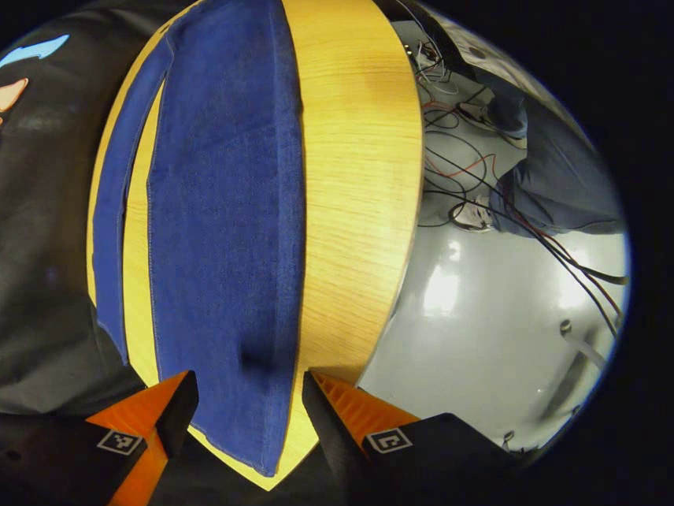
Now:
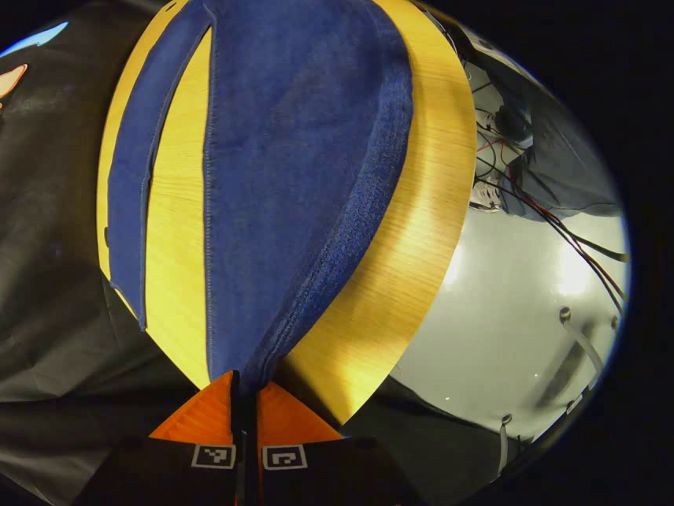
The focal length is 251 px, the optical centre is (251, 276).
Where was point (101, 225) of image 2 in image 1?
[89, 251]
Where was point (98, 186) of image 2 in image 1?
[88, 214]
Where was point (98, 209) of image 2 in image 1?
[87, 236]
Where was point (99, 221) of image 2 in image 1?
[88, 248]
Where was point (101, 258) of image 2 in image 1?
[89, 285]
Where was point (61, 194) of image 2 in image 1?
[52, 218]
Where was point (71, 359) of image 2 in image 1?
[56, 380]
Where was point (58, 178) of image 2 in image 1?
[51, 203]
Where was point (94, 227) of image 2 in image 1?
[84, 254]
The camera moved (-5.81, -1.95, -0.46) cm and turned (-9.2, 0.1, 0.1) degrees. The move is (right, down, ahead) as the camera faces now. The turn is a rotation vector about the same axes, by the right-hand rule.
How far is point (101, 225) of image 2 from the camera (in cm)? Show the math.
Match in image 1: (89, 251)
Lens distortion: too large to triangulate
Depth by eye ≈ 64.9 cm
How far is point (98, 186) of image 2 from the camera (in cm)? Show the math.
Match in image 1: (88, 214)
Lens distortion: too large to triangulate
Depth by eye ≈ 62.1 cm
